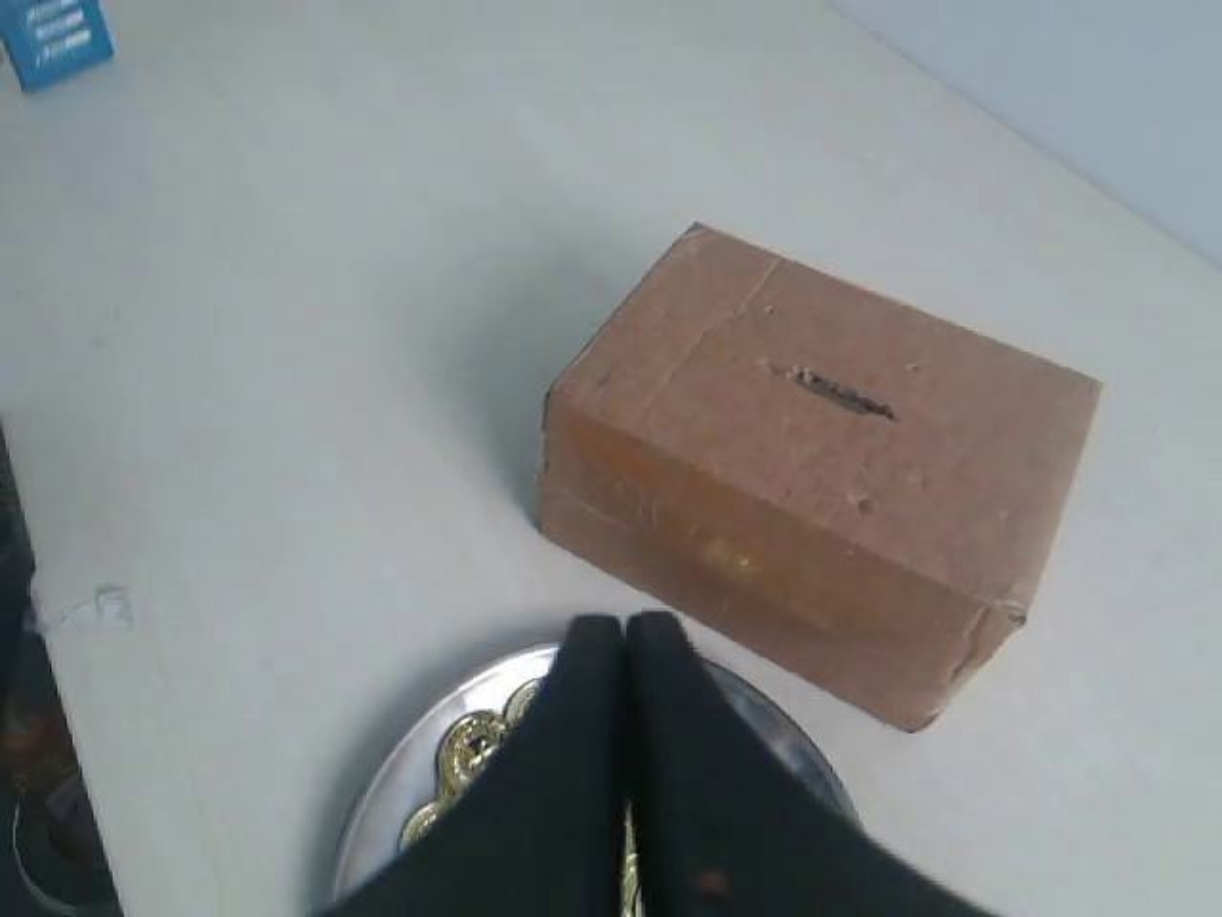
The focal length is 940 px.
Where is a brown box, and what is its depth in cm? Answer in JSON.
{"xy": [812, 463], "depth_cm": 36.5}
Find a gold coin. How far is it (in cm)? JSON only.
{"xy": [472, 740], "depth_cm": 38.8}
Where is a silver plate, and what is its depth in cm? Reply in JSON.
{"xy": [405, 782], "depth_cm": 37.6}
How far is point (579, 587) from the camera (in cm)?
44.4
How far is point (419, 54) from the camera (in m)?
0.734
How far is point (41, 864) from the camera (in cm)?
93.5
